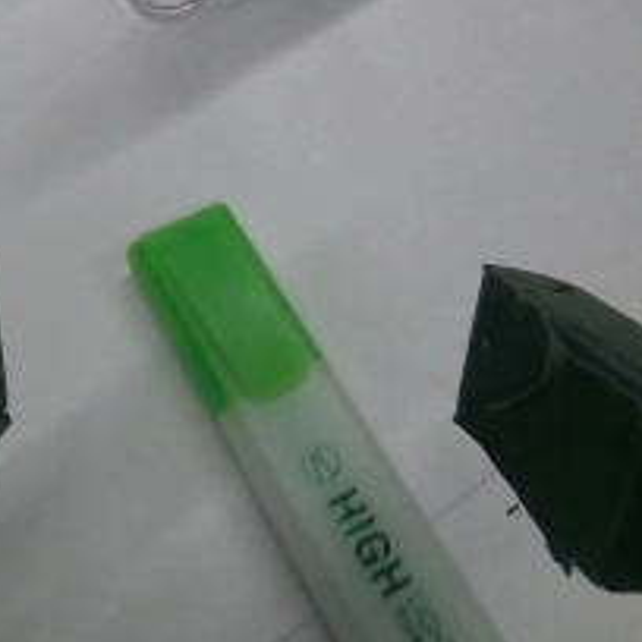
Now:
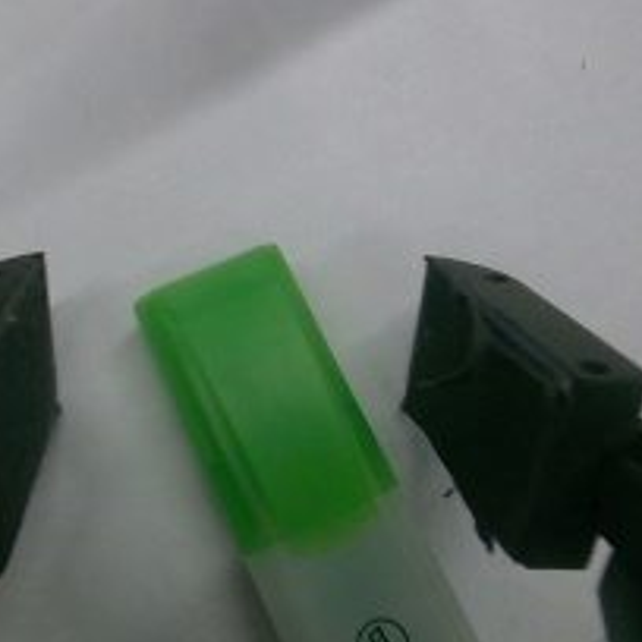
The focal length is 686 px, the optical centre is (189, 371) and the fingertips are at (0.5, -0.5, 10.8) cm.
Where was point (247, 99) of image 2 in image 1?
[202, 114]
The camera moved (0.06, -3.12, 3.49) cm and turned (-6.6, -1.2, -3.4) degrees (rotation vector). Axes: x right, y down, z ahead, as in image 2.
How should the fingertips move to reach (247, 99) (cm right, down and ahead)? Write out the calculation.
Match in image 1: (202, 114)
Lens distortion: small
With the camera's turn undone = (202, 114) rotated by (6.6, 1.2, 3.4) degrees = (236, 21)
Disparity in y = 21 − 99 = -78 px
Pixels from centre = 21 − 371 = -350 px
Depth = (focal length × move down − pixels from centre × move ahead) ÷ disparity = (686 × (-3.12) − (-350) × 3.49) ÷ (-78) = (-2140.32 − (-1221.5)) ÷ (-78) = -918.82 ÷ (-78) = 11.8 cm
Right of the camera = (x − centre x) × depth ÷ focal length = (247 − 189) × 11.8 ÷ 686 = 1.0 cm
Down from the camera = (y − centre y) × depth ÷ focal length = (99 − 371) × 11.8 ÷ 686 = -4.7 cm
From the fingertips = (right, down, depth) − fingertips = (1.0, -4.7, 11.8) − (0.5, -0.5, 10.8) = (0.5, -4.2, 1.0) cm
Between the fingers? no
